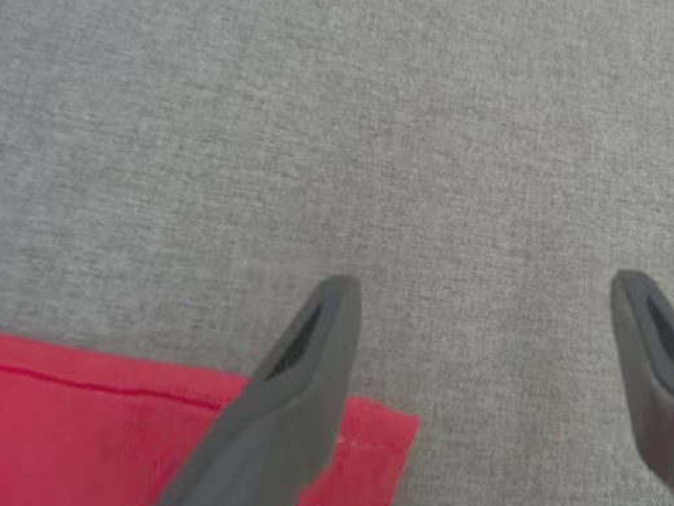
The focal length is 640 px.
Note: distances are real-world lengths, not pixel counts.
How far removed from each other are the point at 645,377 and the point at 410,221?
8.2cm

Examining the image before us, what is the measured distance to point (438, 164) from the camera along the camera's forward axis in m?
0.160

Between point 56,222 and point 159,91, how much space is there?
3.7 centimetres

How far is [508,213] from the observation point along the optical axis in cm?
15.7

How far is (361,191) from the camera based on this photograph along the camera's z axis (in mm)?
156

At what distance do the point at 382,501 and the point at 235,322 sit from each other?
0.162 feet

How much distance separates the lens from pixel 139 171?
155mm

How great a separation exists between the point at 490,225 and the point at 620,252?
3.7 cm

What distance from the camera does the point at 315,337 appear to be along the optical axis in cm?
9.6

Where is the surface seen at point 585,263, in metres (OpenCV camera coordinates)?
(0.064, 0.002, 0.154)

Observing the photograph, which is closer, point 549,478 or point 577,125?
point 549,478

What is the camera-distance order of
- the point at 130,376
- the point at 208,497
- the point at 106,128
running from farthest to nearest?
the point at 106,128 → the point at 130,376 → the point at 208,497

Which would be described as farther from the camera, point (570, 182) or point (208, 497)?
point (570, 182)

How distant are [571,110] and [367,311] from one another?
0.081 meters

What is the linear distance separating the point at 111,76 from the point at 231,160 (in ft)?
0.107

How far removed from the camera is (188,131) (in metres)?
0.159

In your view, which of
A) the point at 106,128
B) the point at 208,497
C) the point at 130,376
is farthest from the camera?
the point at 106,128

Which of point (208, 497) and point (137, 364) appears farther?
point (137, 364)

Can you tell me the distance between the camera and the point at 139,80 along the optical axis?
0.532 ft

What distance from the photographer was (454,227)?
15.5 centimetres

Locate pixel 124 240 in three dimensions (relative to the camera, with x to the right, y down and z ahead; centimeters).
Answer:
(-4.3, -0.3, 15.0)

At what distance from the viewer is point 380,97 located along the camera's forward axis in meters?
0.165

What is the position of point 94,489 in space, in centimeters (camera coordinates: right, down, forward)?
(-4.4, 4.4, 13.1)
